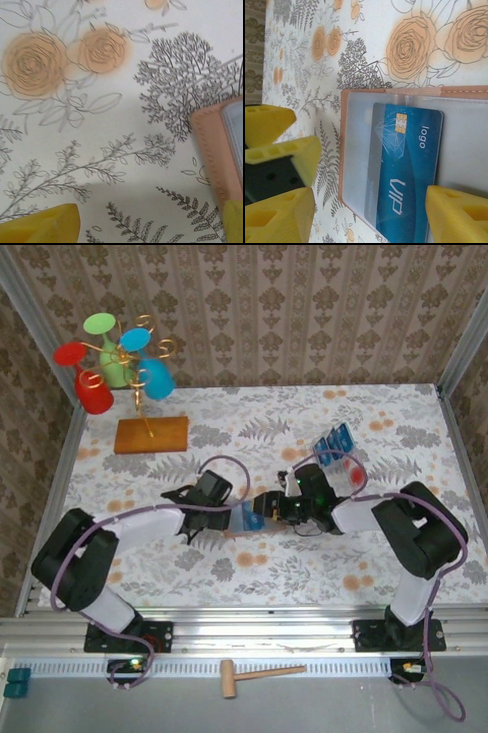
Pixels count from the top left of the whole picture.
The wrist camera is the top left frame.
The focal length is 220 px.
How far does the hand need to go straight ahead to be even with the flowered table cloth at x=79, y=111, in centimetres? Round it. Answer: About 5 centimetres along the axis.
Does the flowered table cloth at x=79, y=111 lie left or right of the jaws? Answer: Easy: left.
